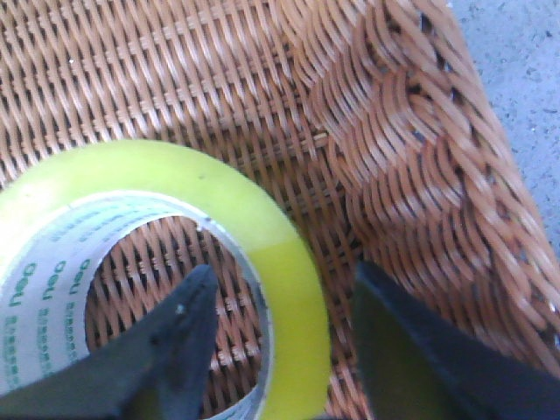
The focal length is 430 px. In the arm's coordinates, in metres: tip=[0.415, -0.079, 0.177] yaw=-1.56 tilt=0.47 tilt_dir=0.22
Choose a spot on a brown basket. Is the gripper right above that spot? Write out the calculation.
Brown basket: at (348, 105)
Going straight down, the gripper lands at: (279, 315)
Offset right in the image: about 0.020 m
Offset up in the image: about 0.067 m
Image right, in the arm's axes = (cos(yaw), sin(yaw)) = (cos(-1.56), sin(-1.56)) = (0.011, -1.000)
Image up, in the arm's axes = (-sin(yaw), cos(yaw)) = (1.000, 0.011)
Move = offset right * image right + offset up * image up = 0.020 * (0.011, -1.000) + 0.067 * (1.000, 0.011) = (0.067, -0.019) m
Target = tip + move = (0.415, -0.079) + (0.067, -0.019) = (0.482, -0.098) m
Length of the move = sqrt(0.067^2 + (-0.019)^2) = 0.070 m
Lined up (within 0.02 m)? 0.070 >= 0.02, so no
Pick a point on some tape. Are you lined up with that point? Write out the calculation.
Tape: at (66, 210)
Going straight down, the gripper lands at: (279, 315)
Offset right in the image: about -0.060 m
Offset up in the image: about 0.026 m
Image right, in the arm's axes = (cos(yaw), sin(yaw)) = (cos(-1.56), sin(-1.56)) = (0.011, -1.000)
Image up, in the arm's axes = (-sin(yaw), cos(yaw)) = (1.000, 0.011)
Move = offset right * image right + offset up * image up = -0.060 * (0.011, -1.000) + 0.026 * (1.000, 0.011) = (0.025, 0.060) m
Target = tip + move = (0.415, -0.079) + (0.025, 0.060) = (0.440, -0.019) m
Length of the move = sqrt(0.025^2 + 0.060^2) = 0.065 m
Lined up (within 0.02 m)? 0.065 >= 0.02, so no
